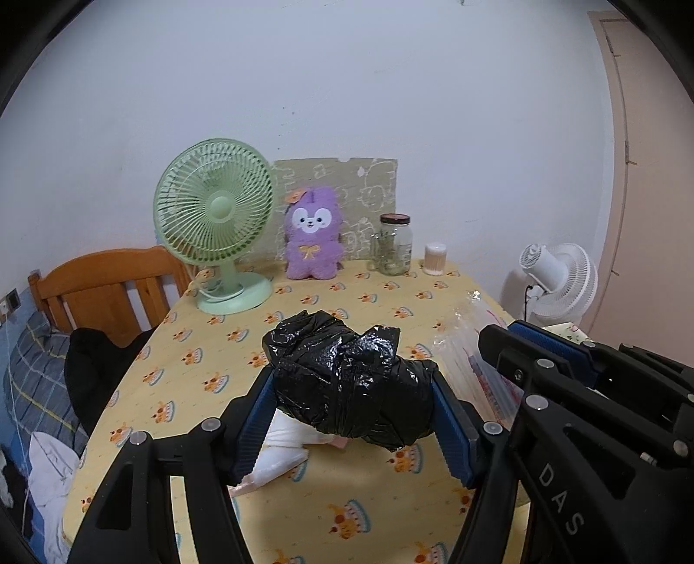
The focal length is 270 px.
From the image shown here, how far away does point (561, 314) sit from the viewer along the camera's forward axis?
605 millimetres

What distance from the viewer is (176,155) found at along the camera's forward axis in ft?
1.680

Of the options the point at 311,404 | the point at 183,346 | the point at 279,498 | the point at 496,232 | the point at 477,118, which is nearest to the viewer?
the point at 311,404

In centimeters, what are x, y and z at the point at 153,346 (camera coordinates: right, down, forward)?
(-35.2, 7.6, 38.1)

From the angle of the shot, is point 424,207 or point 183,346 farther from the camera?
point 424,207

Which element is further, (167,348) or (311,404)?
(167,348)

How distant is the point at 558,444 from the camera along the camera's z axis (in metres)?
0.039

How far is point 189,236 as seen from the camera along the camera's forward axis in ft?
1.171

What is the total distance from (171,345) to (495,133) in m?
0.965

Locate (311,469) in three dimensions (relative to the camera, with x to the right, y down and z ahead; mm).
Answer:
(-38, 163, 226)

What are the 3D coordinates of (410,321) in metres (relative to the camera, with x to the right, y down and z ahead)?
(0.106, 0.031, 0.459)

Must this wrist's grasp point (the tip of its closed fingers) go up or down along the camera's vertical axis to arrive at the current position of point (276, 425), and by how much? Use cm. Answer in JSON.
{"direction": "down", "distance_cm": 8.0}

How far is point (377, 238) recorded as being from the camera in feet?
2.006

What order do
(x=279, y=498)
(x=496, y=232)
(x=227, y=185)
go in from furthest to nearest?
(x=496, y=232), (x=227, y=185), (x=279, y=498)

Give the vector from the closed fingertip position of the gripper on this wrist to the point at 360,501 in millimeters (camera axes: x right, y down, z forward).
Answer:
(9, 145, 64)

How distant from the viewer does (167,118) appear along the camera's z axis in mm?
452

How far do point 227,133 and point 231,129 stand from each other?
1.4 centimetres

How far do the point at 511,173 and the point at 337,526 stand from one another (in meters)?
0.930

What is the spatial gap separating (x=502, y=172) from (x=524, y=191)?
11.7 centimetres

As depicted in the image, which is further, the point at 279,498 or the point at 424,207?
the point at 424,207

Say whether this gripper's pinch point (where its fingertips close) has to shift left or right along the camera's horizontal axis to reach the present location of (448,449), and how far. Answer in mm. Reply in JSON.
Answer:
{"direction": "right", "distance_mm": 33}

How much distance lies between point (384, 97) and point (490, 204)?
0.443 m

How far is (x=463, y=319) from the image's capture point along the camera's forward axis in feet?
0.473

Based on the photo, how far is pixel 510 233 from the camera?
75.4 cm

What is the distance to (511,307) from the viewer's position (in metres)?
0.901

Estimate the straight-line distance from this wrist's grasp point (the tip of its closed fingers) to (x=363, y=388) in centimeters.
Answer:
3.3

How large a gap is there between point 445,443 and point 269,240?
2.227 feet
